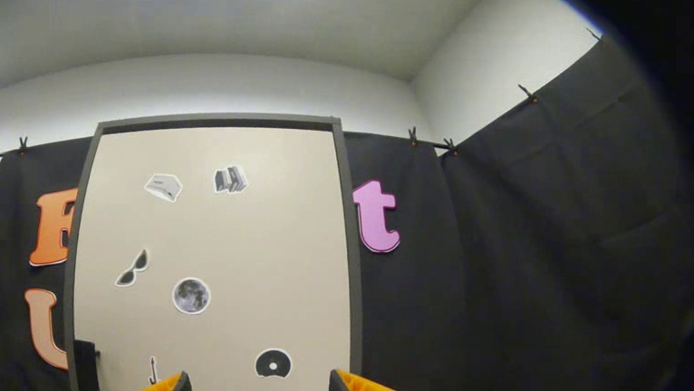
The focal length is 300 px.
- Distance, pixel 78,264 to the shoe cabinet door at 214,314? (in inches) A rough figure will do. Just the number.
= 8
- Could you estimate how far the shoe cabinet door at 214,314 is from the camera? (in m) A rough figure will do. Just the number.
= 0.30
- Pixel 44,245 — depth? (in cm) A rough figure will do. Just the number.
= 61
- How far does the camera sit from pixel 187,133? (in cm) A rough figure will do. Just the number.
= 39
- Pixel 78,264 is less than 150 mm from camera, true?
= nope
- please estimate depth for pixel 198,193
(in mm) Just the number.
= 358
